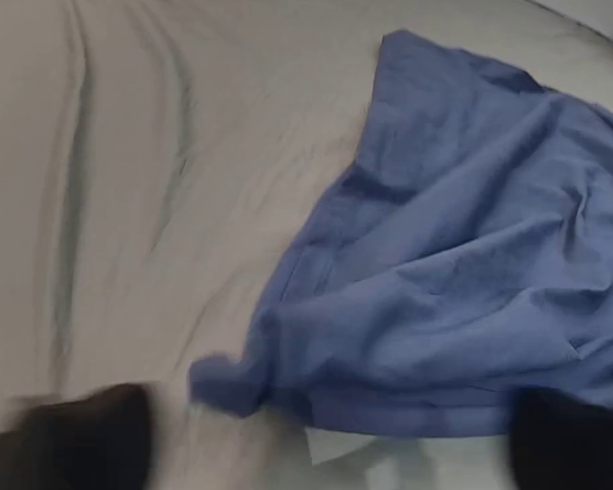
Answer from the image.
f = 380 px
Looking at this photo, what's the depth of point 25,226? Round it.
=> 8 inches
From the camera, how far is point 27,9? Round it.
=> 17 inches
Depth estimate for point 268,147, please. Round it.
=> 11 inches
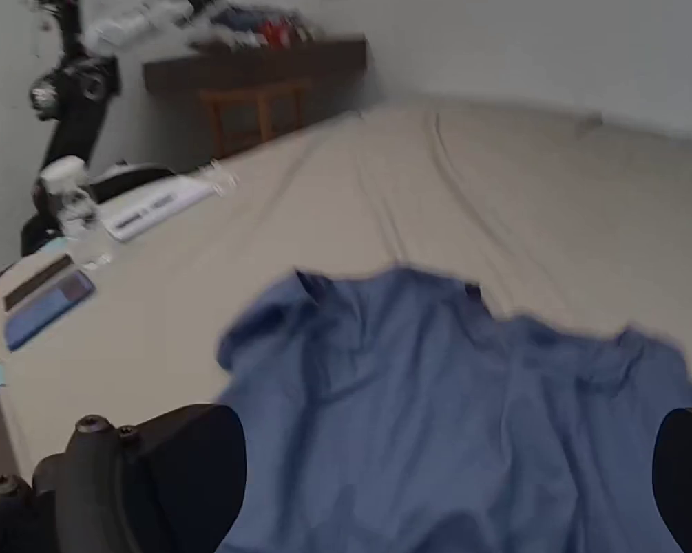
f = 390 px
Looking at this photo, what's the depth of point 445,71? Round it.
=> 51 inches
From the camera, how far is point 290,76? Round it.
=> 49 inches
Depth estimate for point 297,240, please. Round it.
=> 22 inches
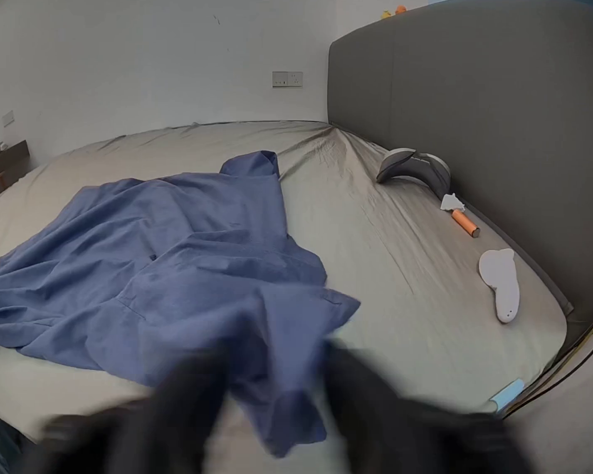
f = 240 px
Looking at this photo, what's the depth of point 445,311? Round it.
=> 9 inches
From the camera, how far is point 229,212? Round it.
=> 14 inches
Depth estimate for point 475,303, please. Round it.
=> 9 inches
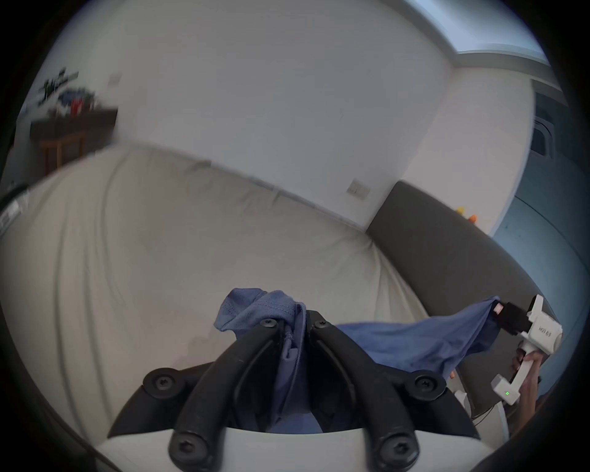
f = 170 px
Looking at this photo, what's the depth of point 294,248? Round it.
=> 27 inches
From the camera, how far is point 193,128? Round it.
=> 34 inches
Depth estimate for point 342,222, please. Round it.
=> 49 inches
